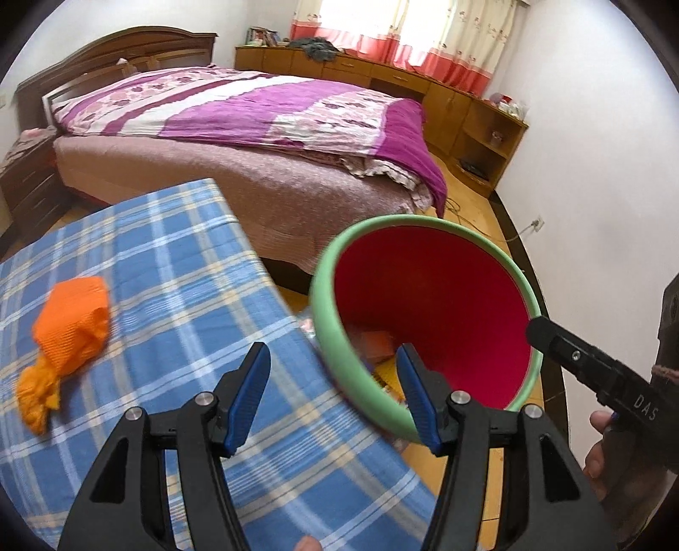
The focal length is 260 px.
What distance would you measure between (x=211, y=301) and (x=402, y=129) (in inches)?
34.47

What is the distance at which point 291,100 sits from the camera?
3.016 feet

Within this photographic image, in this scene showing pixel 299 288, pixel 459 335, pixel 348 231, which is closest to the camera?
pixel 348 231

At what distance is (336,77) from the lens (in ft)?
7.162

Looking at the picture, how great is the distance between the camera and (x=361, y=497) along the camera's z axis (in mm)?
125

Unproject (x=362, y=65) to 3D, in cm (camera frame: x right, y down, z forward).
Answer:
(27.5, -226.4, 204.4)

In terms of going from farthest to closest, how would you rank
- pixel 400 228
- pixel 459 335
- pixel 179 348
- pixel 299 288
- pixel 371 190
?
1. pixel 299 288
2. pixel 371 190
3. pixel 459 335
4. pixel 400 228
5. pixel 179 348

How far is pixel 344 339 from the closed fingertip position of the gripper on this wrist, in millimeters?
40

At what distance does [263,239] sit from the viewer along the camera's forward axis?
0.692 m

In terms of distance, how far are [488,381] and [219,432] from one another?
299 mm

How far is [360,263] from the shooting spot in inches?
11.43

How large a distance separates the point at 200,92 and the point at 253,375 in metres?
1.550

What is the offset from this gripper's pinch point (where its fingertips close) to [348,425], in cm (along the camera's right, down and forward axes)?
(0.9, 6.5, 2.9)

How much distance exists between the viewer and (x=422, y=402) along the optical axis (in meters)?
0.079

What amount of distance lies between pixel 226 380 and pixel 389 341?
0.361 metres

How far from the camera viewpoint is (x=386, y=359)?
405mm

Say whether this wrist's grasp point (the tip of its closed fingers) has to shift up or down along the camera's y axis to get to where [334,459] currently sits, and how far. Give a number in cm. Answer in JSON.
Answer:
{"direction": "down", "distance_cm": 8.3}

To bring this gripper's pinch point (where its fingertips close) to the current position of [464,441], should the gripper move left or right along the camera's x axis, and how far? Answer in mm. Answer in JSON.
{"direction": "right", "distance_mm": 35}

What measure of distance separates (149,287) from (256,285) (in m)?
0.103

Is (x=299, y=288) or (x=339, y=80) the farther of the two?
(x=339, y=80)

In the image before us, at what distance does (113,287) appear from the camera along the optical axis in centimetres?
18.0

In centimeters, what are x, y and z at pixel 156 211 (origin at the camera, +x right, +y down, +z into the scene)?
(-22.2, -8.5, 25.8)

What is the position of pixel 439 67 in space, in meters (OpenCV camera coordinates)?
(1.164, -2.425, 2.044)

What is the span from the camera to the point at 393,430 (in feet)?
0.499

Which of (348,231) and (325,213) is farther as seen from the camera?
(325,213)

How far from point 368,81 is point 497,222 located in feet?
6.360

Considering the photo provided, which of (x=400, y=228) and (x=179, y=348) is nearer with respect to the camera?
(x=179, y=348)
